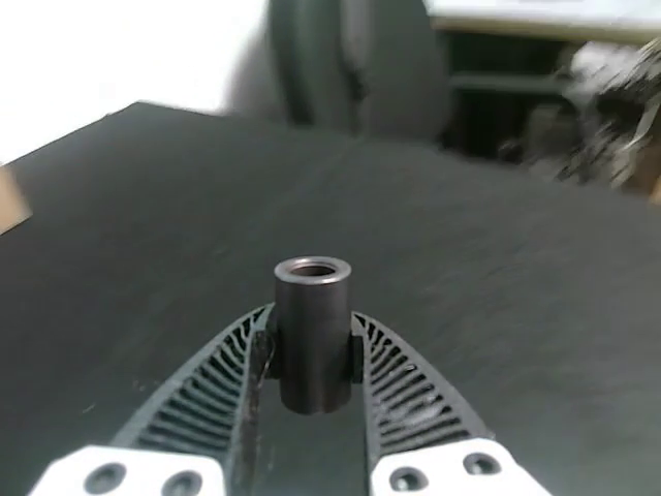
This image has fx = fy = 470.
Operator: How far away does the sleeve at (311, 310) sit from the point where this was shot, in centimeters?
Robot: 11 cm or so.
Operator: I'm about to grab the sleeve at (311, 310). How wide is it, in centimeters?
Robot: Roughly 2 cm.
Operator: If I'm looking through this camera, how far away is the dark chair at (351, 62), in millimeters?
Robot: The dark chair at (351, 62) sits about 741 mm away.
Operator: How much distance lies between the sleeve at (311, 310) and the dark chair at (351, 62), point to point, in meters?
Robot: Best guess: 0.69 m.
